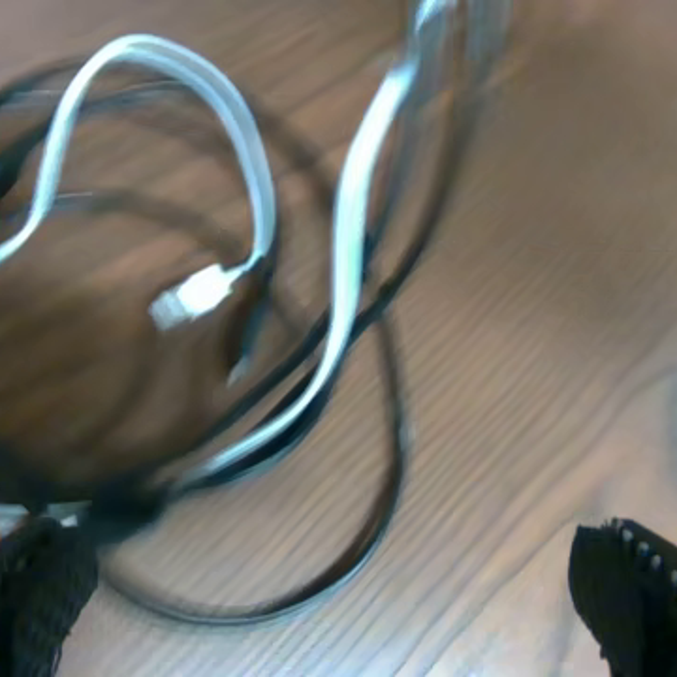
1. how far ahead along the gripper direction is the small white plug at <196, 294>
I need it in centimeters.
Approximately 16.2 cm.
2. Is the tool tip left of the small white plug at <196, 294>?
no
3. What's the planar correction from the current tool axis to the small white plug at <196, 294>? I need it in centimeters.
Left 5.7 cm and down 2.2 cm.
